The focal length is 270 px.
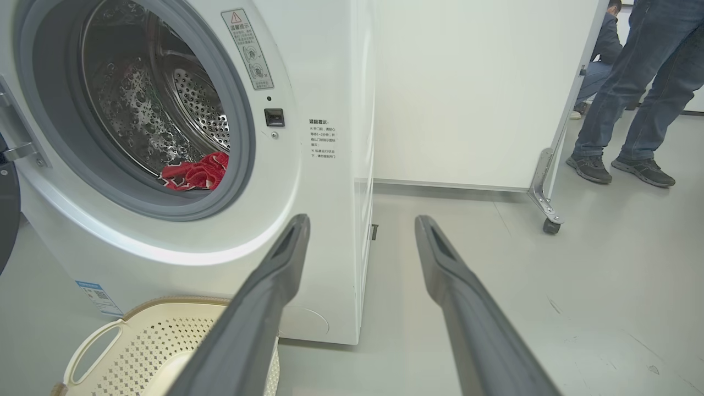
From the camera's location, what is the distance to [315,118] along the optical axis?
267 millimetres

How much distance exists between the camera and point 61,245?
1.370 ft

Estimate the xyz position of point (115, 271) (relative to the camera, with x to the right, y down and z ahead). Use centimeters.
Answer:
(-38.4, 12.3, 43.6)

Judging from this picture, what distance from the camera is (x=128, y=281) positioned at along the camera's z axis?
0.45 m

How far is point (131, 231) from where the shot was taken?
403mm

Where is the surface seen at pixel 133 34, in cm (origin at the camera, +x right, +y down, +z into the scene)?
(-41.0, -30.8, 49.8)

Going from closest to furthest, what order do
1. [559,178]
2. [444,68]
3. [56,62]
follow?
[56,62], [444,68], [559,178]

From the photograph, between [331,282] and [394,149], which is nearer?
[331,282]

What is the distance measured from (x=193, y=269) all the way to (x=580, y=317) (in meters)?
0.74

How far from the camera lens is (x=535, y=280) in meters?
0.63

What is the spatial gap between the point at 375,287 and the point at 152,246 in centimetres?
43.4

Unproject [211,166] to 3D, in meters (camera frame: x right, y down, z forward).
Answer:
(-0.207, -0.044, 0.407)

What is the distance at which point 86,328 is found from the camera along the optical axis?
522 millimetres

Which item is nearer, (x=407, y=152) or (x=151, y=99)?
(x=151, y=99)

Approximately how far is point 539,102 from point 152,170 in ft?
3.02

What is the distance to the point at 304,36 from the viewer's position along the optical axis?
0.750 ft

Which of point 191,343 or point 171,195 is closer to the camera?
point 171,195

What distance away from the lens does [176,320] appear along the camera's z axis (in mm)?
451

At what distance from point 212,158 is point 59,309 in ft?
1.77

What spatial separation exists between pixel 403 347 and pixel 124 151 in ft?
1.89

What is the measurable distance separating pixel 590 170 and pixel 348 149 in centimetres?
128.8

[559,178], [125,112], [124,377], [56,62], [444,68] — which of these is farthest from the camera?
[559,178]

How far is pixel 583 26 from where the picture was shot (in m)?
0.62
